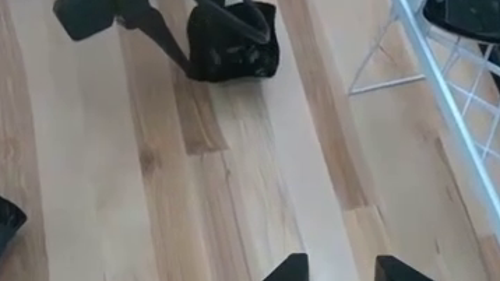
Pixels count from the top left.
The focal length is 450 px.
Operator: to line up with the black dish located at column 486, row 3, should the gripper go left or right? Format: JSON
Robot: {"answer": "right"}
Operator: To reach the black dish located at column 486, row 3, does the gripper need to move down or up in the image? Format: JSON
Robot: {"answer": "up"}
